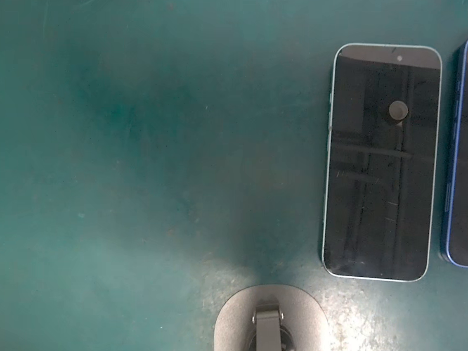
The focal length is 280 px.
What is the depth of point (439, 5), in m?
0.192
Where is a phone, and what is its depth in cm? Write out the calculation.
Location: (386, 79)
Edges: (328, 158), (435, 165)
Apparent size = √((435 − 328)² + (165 − 158)²) = 107 px
Physical size ≈ 7.2 cm
Depth = focal length × physical size ÷ apparent size = 280 × 7.2 ÷ 107 = 18.8 cm
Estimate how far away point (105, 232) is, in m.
0.202
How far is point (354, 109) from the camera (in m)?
0.191
